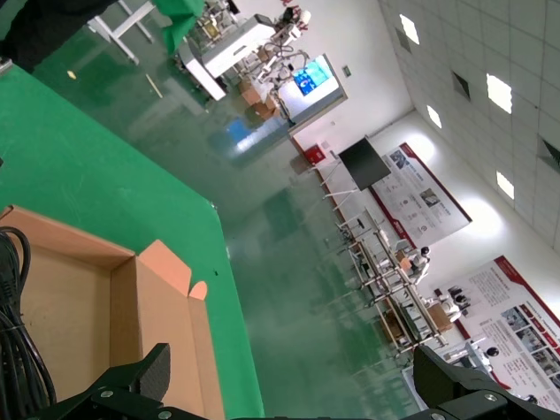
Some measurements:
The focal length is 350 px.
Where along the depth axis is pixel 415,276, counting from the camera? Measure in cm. Estimated at 514.5 cm.
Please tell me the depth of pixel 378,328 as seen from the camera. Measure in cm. The depth is 477.3 cm.
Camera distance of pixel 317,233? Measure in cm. About 501.6 cm.
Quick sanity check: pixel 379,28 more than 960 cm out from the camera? no
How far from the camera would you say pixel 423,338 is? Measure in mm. 4468 mm, roughly.
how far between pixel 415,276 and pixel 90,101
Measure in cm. Just about 467.4 cm.
